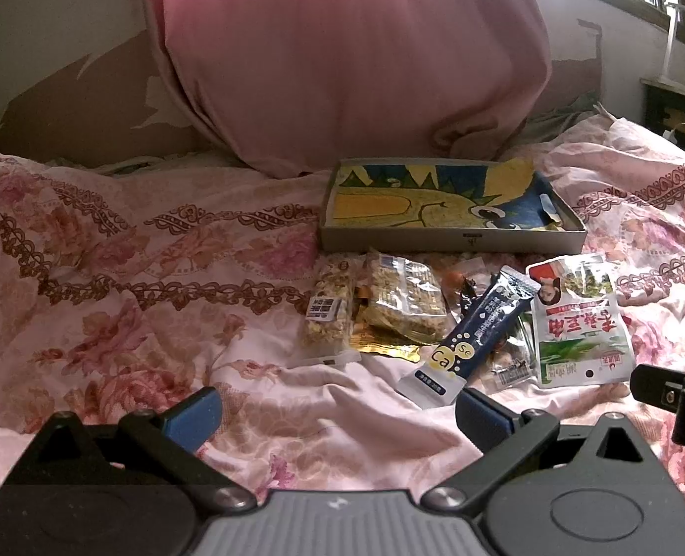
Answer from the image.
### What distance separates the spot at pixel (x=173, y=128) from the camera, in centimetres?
80.4 cm or so.

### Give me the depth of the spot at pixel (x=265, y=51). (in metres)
Roughly 0.662 m from the viewpoint.

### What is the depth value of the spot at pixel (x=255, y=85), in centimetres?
Around 68.6 cm.

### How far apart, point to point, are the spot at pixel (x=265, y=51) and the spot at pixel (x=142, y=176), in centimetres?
Close to 36.5 cm.

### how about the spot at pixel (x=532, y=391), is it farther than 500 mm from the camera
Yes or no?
no

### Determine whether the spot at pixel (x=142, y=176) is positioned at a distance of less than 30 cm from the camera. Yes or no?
no

